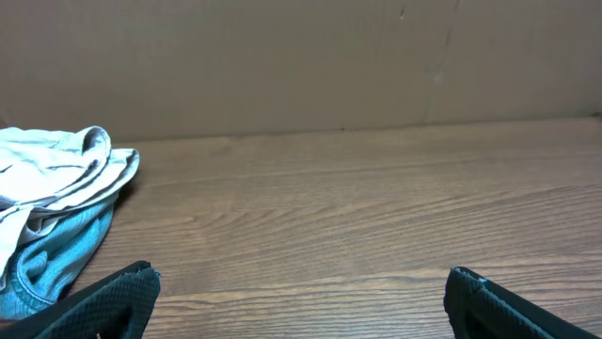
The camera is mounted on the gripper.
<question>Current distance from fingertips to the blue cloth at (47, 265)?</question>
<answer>Estimated at 29.9 cm.</answer>
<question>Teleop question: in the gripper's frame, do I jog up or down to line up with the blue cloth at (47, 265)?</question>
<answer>Go down.</answer>
